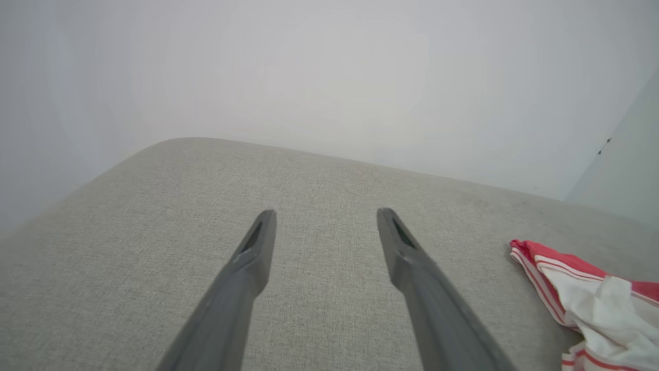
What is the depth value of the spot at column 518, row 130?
624mm
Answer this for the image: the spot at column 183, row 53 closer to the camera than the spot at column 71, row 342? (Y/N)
N
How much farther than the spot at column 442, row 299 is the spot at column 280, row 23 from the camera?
444mm
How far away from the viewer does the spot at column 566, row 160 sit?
664mm
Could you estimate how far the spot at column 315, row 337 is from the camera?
196mm
